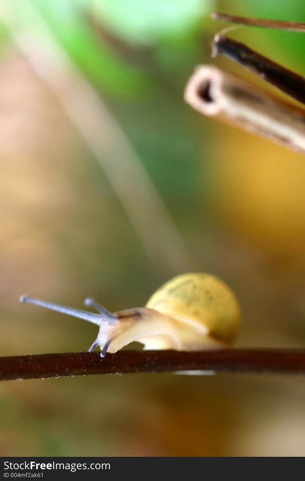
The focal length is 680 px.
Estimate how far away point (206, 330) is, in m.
0.110
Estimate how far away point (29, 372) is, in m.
0.079
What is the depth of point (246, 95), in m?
0.094
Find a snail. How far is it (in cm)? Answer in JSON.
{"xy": [166, 317], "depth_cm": 10.9}
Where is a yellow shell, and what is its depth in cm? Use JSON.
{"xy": [200, 304], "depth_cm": 11.0}
